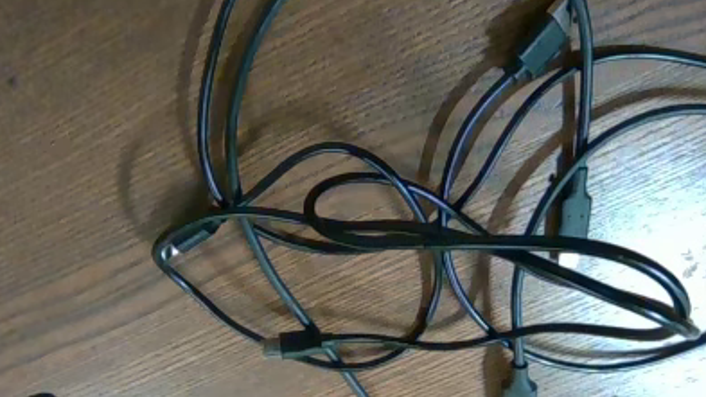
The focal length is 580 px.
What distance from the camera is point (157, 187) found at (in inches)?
8.72

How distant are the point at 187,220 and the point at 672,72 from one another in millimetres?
187

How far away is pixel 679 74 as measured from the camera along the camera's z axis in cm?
21.0

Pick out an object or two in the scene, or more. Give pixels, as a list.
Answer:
- cables (466,236)

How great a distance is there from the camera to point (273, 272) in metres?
0.23

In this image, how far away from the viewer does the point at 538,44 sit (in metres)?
0.20

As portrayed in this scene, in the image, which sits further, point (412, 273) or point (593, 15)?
point (412, 273)

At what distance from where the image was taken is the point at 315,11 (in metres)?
0.20

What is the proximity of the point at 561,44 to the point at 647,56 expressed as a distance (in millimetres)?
33

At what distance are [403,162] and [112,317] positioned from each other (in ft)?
0.44

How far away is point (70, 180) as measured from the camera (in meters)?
0.22

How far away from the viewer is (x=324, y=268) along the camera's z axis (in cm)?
23.2

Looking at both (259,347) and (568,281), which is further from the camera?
(259,347)

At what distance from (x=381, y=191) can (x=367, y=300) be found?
0.153ft

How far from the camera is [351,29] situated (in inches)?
8.06

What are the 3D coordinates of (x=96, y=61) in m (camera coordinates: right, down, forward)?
(-0.091, -0.048, 0.208)

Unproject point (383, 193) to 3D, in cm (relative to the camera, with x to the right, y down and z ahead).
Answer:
(1.2, -0.2, 22.3)
